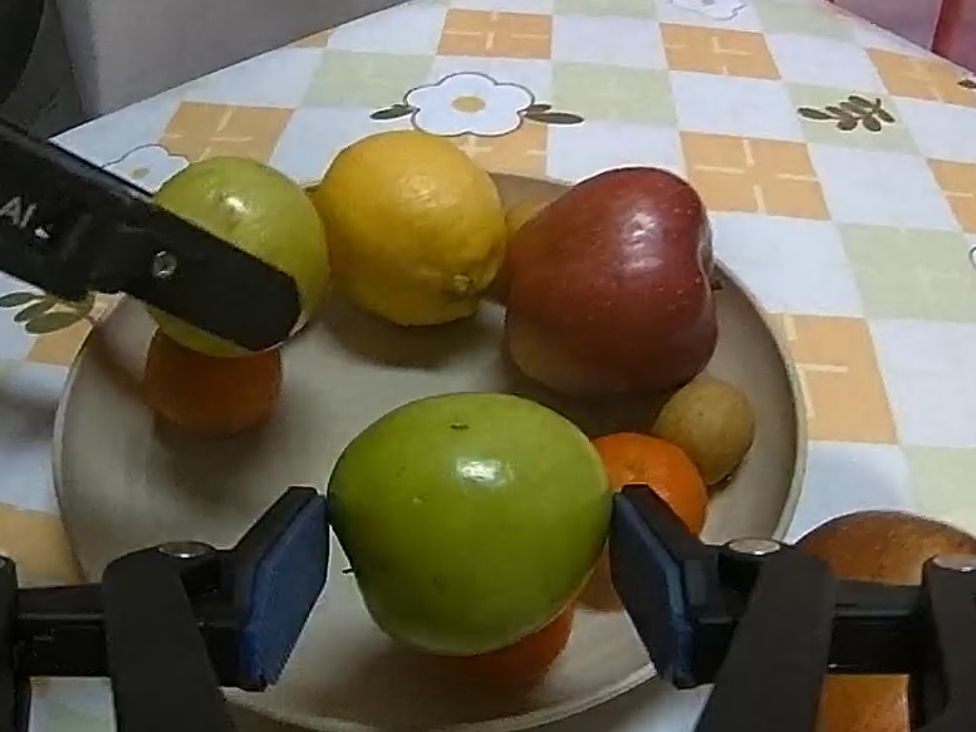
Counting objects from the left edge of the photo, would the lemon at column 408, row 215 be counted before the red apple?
yes
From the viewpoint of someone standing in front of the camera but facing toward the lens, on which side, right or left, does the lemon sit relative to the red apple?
right
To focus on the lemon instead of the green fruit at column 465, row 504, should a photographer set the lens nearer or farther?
farther
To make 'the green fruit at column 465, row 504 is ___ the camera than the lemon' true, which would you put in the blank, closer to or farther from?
closer to
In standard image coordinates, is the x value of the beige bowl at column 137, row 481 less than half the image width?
yes
